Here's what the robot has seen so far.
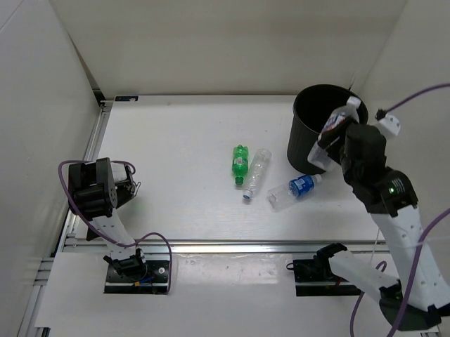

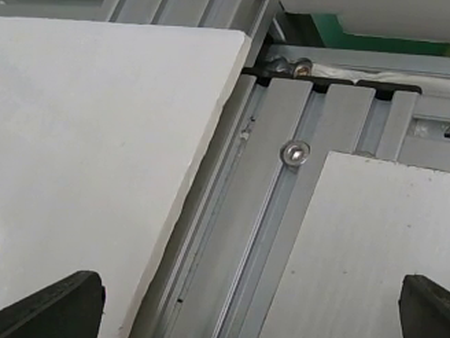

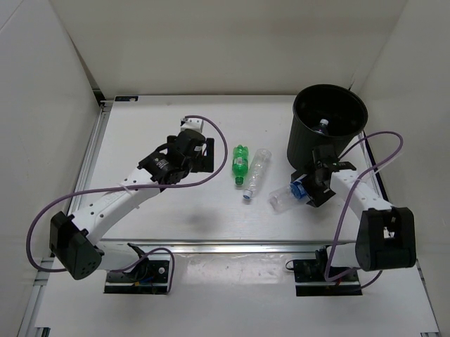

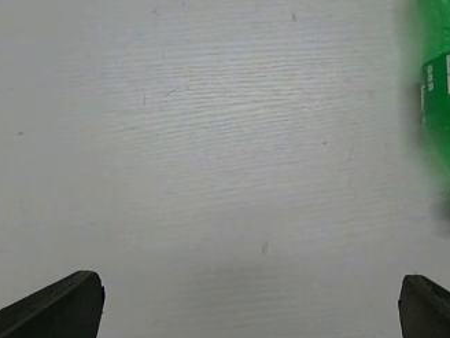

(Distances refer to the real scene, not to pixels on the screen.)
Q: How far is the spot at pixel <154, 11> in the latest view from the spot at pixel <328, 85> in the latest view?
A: The distance of the spot at pixel <154, 11> in the latest view from the spot at pixel <328, 85> in the latest view is about 4.8 in.
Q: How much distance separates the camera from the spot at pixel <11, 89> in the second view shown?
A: From where the picture was taken, the spot at pixel <11, 89> in the second view shown is about 12.0 in away.
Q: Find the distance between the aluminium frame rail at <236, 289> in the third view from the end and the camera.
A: The camera sees the aluminium frame rail at <236, 289> in the third view from the end at a depth of 8.6 in.
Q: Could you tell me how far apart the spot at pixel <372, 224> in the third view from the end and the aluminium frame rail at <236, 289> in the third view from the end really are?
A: The straight-line distance between the spot at pixel <372, 224> in the third view from the end and the aluminium frame rail at <236, 289> in the third view from the end is 2.5 in.
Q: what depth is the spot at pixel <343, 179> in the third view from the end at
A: The distance from the camera to the spot at pixel <343, 179> in the third view from the end is 7.8 in.
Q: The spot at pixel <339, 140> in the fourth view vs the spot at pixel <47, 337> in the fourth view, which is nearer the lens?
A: Of the spot at pixel <47, 337> in the fourth view and the spot at pixel <339, 140> in the fourth view, the one nearer the lens is the spot at pixel <47, 337> in the fourth view.
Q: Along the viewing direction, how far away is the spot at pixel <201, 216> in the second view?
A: The camera's distance to the spot at pixel <201, 216> in the second view comes out to 9.2 in.
